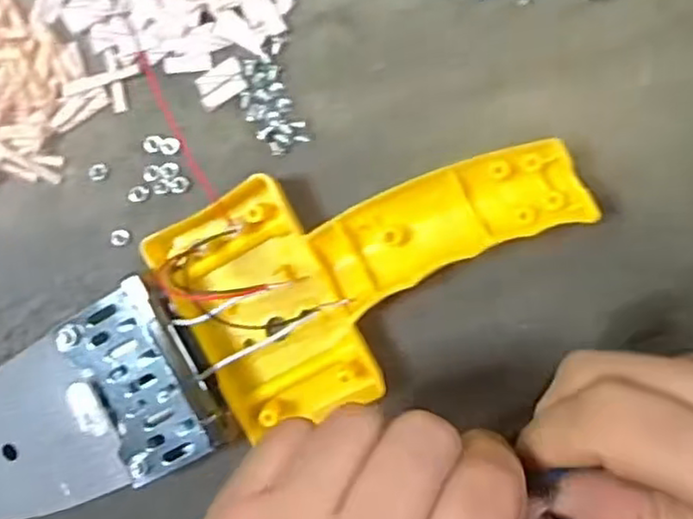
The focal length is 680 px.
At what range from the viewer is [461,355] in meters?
0.299

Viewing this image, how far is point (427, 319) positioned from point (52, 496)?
0.176 metres

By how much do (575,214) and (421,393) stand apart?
0.312ft

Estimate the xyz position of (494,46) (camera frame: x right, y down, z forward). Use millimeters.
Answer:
(56, -83, 294)

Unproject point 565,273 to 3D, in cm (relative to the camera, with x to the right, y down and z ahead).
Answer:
(8.6, 0.7, 29.5)

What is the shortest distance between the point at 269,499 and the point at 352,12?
0.206 meters

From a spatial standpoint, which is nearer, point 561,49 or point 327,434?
point 327,434

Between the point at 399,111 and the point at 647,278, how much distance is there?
0.120 meters

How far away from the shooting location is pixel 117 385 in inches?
10.43

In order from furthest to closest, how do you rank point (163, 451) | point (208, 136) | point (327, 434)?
1. point (208, 136)
2. point (163, 451)
3. point (327, 434)

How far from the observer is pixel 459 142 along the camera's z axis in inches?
11.65

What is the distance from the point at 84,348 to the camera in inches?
10.46

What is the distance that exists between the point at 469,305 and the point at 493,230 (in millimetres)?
42

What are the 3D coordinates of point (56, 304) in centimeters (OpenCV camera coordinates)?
(-13.1, 2.0, 29.1)

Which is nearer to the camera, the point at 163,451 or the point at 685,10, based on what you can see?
the point at 163,451

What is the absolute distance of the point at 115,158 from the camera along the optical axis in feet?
0.952

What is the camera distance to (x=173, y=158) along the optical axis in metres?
0.290

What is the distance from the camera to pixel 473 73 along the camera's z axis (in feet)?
0.967

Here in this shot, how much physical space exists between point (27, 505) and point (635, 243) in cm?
27.4

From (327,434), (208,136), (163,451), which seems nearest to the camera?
(327,434)

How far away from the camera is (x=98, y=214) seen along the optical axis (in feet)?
0.952

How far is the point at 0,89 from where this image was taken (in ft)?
0.915

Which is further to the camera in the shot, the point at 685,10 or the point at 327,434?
the point at 685,10
